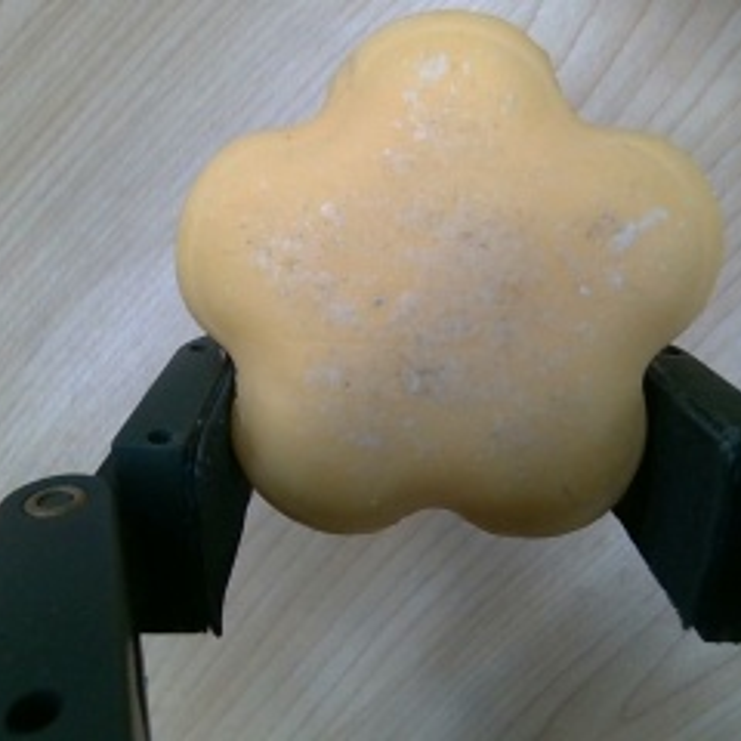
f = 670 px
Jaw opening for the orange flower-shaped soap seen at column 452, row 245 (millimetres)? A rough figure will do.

53mm

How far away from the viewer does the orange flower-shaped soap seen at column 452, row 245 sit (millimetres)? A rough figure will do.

63mm

